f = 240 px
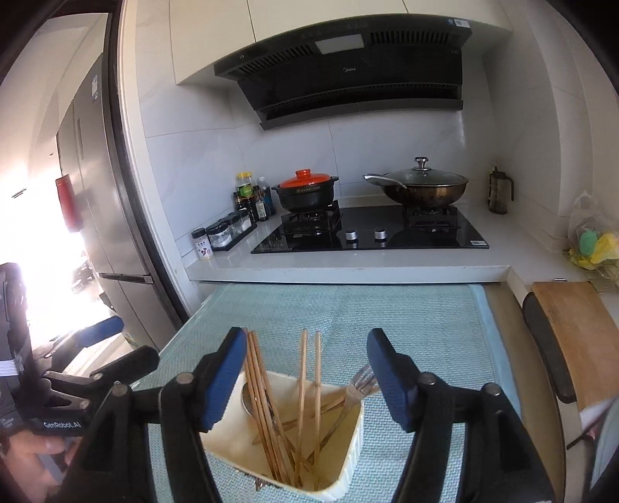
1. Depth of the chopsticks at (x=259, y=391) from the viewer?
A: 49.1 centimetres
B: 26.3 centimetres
B: 26.3 centimetres
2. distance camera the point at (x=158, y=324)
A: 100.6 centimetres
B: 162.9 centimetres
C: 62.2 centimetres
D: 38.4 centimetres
A: 100.6 centimetres
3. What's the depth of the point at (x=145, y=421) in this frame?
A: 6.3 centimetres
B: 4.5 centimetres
A: 6.3 centimetres
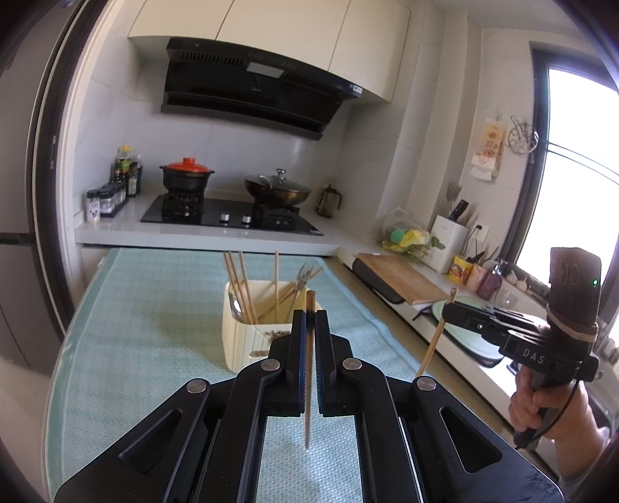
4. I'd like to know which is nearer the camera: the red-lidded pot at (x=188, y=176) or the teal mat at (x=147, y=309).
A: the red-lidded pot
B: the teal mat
B: the teal mat
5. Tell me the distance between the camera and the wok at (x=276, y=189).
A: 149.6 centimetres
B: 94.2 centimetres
B: 94.2 centimetres
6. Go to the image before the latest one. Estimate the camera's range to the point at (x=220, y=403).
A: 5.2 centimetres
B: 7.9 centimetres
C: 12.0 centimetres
B: 7.9 centimetres
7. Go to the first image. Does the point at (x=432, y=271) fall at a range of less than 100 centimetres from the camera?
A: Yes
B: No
A: Yes
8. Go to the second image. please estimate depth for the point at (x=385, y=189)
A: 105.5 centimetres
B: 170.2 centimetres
A: 105.5 centimetres
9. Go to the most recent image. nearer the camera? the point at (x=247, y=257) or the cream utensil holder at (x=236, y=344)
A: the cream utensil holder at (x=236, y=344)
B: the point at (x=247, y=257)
A: the cream utensil holder at (x=236, y=344)
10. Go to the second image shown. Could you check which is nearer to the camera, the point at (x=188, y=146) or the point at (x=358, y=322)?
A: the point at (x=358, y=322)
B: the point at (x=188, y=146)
A: the point at (x=358, y=322)
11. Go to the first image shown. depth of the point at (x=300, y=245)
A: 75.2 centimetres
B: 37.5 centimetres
A: 75.2 centimetres
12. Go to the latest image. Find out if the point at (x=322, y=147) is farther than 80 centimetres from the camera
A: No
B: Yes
B: Yes
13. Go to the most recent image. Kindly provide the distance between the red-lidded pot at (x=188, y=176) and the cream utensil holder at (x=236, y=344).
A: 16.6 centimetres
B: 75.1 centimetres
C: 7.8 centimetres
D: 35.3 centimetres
B: 75.1 centimetres
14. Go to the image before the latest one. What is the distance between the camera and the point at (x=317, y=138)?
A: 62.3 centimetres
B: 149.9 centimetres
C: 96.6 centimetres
C: 96.6 centimetres
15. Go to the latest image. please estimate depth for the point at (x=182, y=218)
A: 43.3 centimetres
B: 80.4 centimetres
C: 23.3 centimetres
B: 80.4 centimetres
